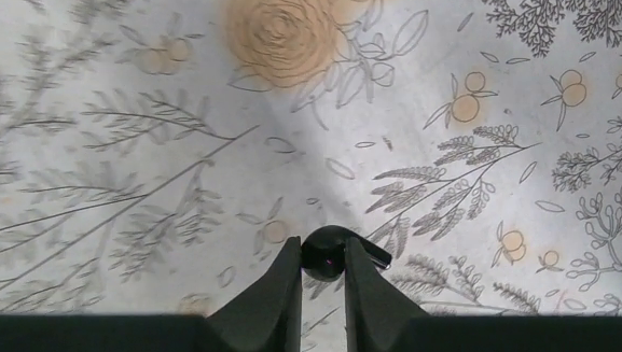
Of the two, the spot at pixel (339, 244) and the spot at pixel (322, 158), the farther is the spot at pixel (322, 158).
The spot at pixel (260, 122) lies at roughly 17.6 cm from the camera.
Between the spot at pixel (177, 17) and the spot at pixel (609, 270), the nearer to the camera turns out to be the spot at pixel (177, 17).
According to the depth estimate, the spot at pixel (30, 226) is 17.3 cm from the camera.
